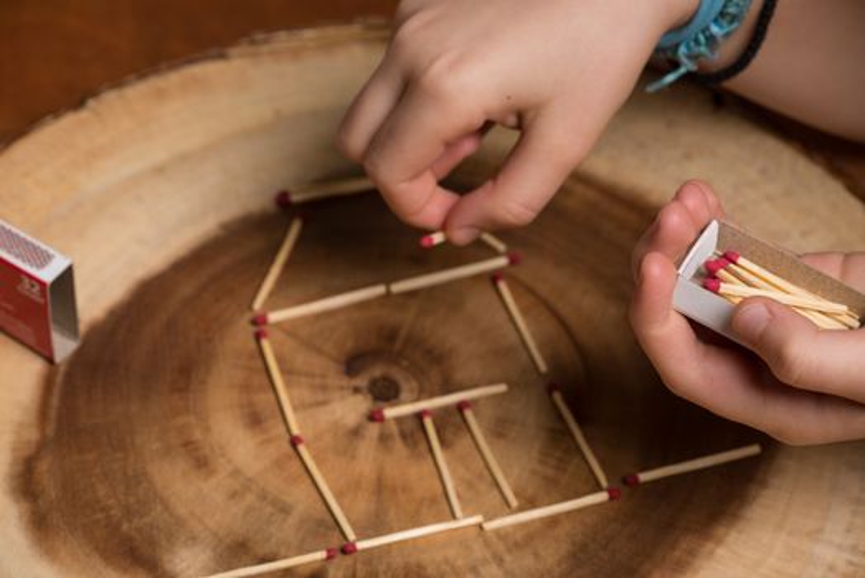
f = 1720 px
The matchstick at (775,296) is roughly 0.2 centimeters across.
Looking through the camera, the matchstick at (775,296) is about 48.2 centimeters away.
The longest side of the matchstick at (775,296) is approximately 4.1 centimeters.
